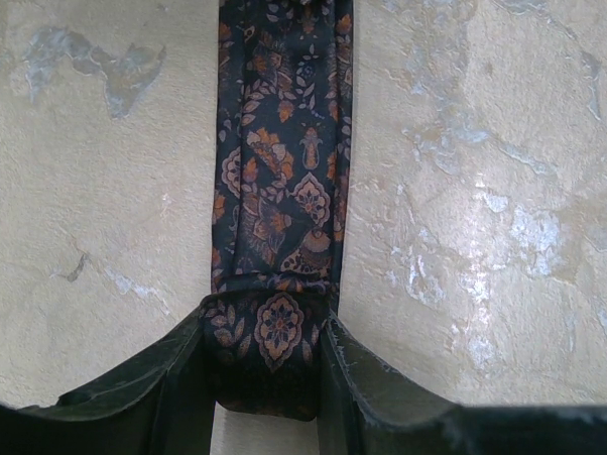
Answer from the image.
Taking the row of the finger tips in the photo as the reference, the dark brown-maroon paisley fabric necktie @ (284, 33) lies above it.
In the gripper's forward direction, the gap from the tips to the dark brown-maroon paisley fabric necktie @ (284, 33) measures 3 inches.
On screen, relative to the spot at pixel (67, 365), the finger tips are higher.
